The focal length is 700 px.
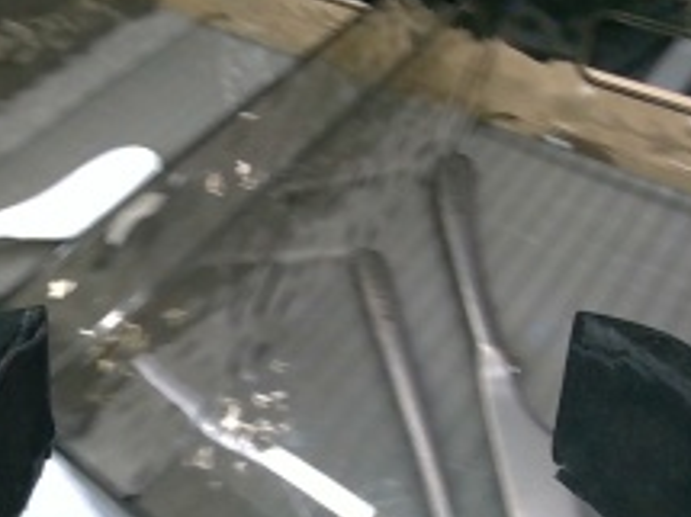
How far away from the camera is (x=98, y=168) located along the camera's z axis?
293 millimetres

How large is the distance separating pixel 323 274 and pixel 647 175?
0.491 ft

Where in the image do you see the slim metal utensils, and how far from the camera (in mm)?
(531, 480), 226 mm

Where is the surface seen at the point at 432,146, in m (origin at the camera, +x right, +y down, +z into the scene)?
(0.035, -0.047, 0.306)

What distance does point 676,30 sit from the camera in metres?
0.287

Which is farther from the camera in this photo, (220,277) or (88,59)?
(88,59)

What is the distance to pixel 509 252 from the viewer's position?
0.290m

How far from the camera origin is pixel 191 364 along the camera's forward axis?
0.212m

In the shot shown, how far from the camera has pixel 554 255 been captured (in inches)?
11.39

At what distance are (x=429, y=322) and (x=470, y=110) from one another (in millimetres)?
112

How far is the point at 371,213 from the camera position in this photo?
0.922 ft

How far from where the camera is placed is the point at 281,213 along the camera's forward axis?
0.221 meters

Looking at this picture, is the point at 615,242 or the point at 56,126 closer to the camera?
the point at 615,242

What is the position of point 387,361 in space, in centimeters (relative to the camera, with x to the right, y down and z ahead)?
(1.4, 3.7, 25.4)

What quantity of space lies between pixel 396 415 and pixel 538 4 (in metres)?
0.180

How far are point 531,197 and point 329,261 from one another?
3.86 inches

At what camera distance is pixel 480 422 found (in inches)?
9.41

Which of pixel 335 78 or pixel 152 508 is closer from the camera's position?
pixel 152 508
